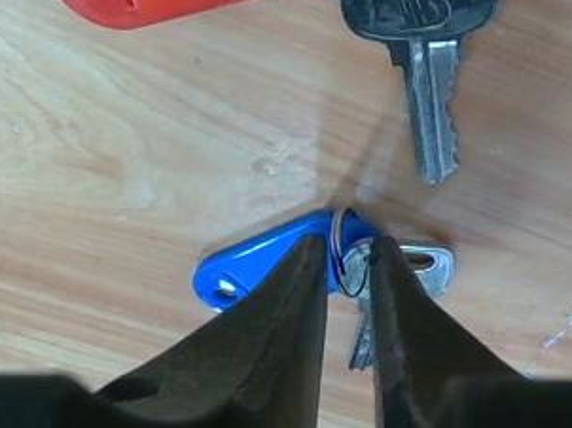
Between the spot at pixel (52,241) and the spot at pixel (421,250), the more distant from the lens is the spot at pixel (52,241).
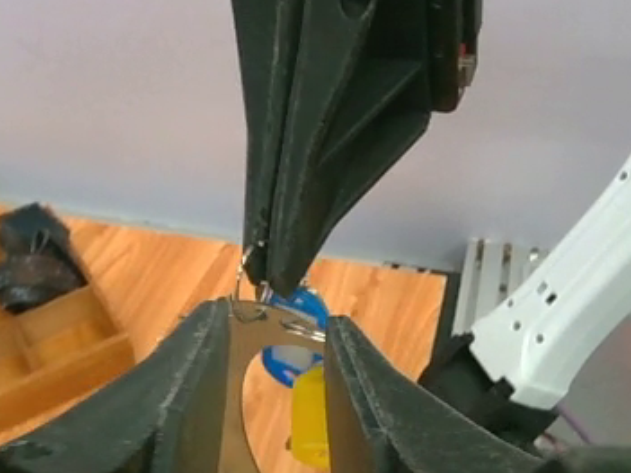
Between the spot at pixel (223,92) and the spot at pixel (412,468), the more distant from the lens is the spot at pixel (223,92).
